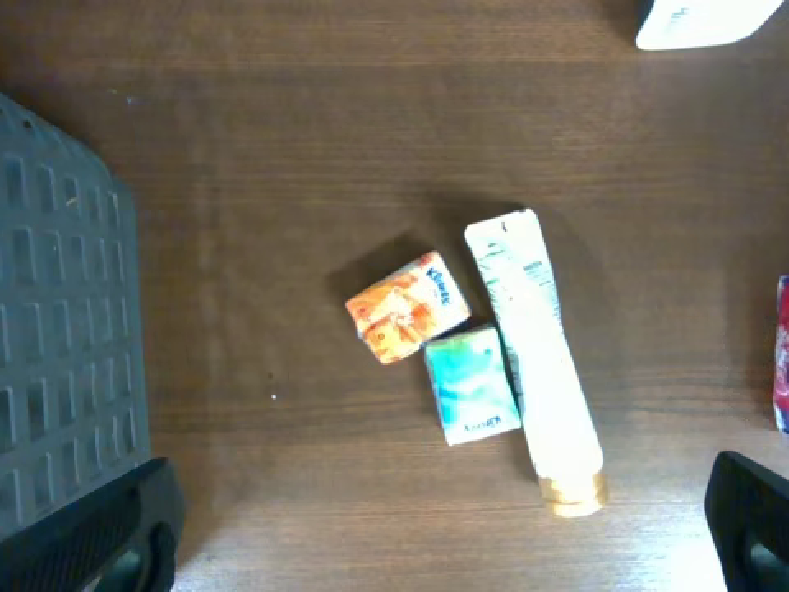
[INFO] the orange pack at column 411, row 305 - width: 53 millimetres.
